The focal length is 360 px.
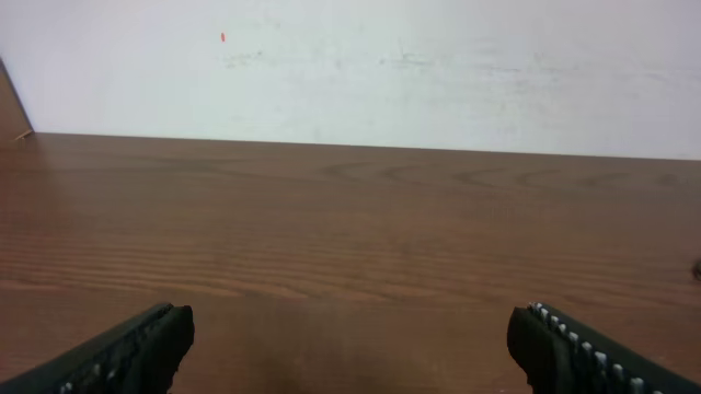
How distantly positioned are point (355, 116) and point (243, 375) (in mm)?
449

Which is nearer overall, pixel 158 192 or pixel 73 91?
pixel 158 192

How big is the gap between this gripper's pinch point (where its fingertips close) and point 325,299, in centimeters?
23.3

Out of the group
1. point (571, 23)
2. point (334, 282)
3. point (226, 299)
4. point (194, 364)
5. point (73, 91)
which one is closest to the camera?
point (194, 364)

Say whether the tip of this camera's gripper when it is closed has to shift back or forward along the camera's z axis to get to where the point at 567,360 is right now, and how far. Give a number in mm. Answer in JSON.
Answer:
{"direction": "back", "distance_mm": 18}

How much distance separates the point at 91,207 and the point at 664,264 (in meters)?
0.664

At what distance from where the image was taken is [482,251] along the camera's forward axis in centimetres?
38.9

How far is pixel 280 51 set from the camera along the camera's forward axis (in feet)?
1.824

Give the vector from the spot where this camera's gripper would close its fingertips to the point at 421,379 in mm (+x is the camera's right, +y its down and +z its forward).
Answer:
(51, 100, 164)

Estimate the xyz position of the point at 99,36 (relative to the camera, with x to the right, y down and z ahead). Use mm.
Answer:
(-400, -253, 553)

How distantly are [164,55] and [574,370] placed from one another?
2.148ft

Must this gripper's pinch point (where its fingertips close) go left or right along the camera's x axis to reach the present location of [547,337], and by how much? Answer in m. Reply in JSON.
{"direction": "right", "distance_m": 0.047}

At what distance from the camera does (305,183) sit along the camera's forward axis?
1.643 feet

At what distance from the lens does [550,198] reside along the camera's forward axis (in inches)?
19.49

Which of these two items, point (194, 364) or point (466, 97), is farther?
point (466, 97)

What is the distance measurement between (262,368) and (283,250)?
135mm

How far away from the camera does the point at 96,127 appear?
2.070 ft

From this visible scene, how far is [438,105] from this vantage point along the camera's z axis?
59.3 centimetres

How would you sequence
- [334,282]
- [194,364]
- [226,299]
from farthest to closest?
[334,282] > [226,299] > [194,364]

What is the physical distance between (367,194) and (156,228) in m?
0.258

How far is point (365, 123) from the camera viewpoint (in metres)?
0.612

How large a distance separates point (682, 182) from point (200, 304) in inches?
27.99

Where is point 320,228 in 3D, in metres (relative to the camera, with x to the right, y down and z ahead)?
(-0.038, 0.035, 0.411)

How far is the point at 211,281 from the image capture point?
33.3 cm

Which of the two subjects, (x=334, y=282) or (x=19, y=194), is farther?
(x=19, y=194)

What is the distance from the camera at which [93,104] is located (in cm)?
60.9

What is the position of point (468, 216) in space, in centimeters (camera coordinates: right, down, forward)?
(14.5, 2.4, 44.7)
